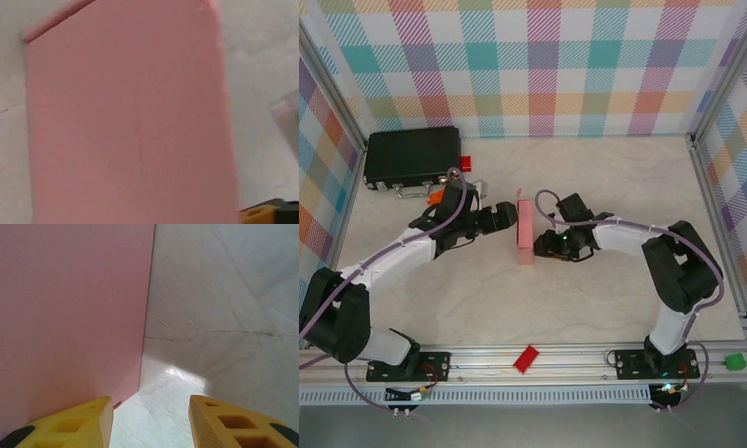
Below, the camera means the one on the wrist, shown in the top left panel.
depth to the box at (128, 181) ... 6.2 inches
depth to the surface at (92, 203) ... 7.0 inches
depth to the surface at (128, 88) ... 6.2 inches
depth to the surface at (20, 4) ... 9.3 inches
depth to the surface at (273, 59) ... 14.3 inches
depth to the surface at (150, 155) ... 5.8 inches
